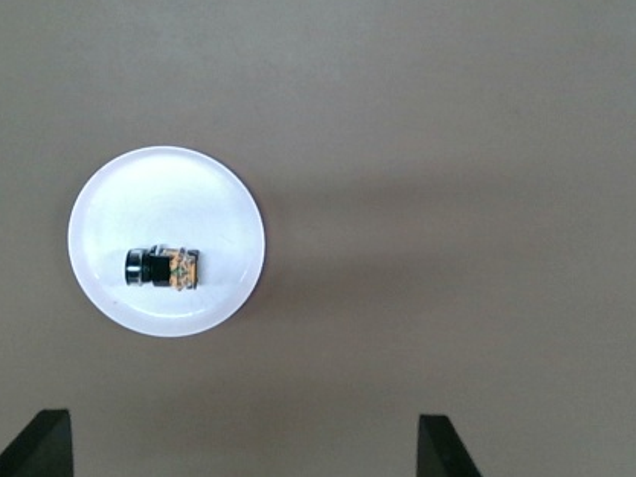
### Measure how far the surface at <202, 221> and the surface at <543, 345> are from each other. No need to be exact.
371 mm.

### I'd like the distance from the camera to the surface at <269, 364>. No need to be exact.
607 mm.

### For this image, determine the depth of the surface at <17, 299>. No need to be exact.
573 mm.

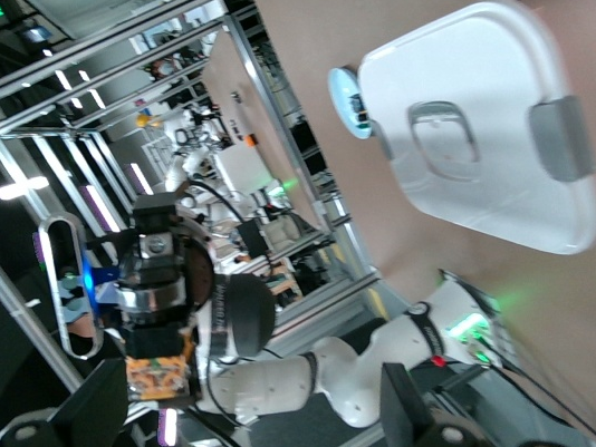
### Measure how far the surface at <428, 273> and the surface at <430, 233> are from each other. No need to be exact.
191 mm.

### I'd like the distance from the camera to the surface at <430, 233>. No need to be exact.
1035 mm.

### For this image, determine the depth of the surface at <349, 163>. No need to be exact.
1339 mm.

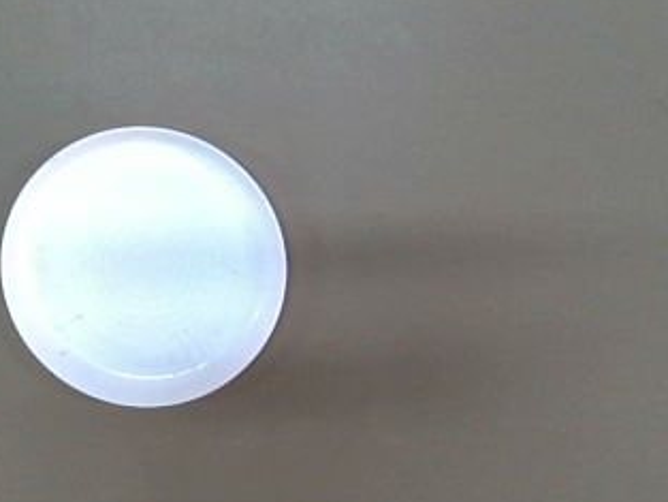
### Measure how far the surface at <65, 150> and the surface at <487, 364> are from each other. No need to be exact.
316 mm.

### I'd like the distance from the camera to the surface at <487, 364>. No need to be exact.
578 mm.

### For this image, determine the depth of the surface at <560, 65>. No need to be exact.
548 mm.

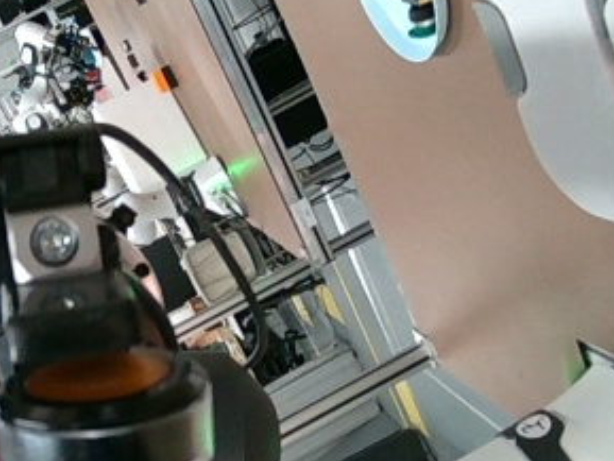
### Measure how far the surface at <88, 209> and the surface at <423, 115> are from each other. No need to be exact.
962 mm.

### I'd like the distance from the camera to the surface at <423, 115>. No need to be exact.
1112 mm.

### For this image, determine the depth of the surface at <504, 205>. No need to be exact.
1024 mm.

